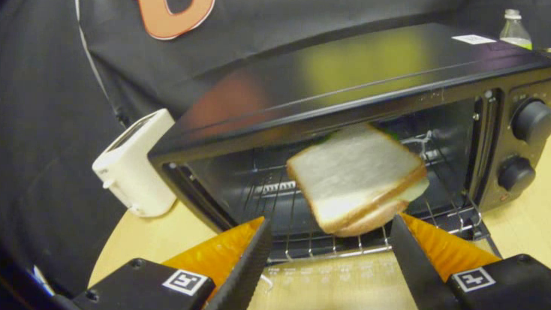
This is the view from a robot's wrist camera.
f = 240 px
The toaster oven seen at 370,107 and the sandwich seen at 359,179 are 9.7 cm apart.
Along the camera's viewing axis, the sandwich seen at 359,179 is 19.9 cm out.
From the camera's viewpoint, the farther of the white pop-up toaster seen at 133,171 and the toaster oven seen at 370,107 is the white pop-up toaster.
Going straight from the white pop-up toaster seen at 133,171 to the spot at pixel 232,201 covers 24.3 cm.
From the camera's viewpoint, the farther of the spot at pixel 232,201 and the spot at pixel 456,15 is the spot at pixel 456,15.
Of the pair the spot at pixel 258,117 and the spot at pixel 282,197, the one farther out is the spot at pixel 282,197.
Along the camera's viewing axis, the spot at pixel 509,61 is 9.1 cm out.
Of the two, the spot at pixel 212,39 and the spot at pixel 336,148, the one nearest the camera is the spot at pixel 336,148.
